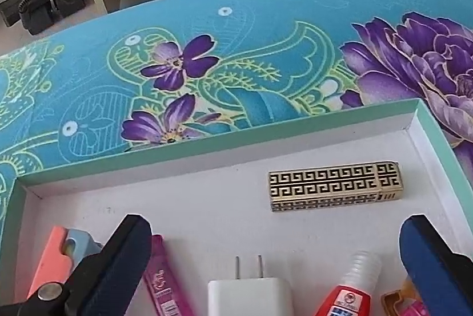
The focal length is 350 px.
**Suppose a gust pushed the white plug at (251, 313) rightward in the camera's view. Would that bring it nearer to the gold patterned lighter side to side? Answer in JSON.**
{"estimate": "yes"}

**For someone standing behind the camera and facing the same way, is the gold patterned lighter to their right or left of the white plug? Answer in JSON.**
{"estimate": "right"}

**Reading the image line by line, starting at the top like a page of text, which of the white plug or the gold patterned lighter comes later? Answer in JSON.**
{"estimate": "the white plug"}

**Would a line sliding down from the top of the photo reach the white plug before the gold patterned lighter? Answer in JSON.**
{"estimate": "no"}

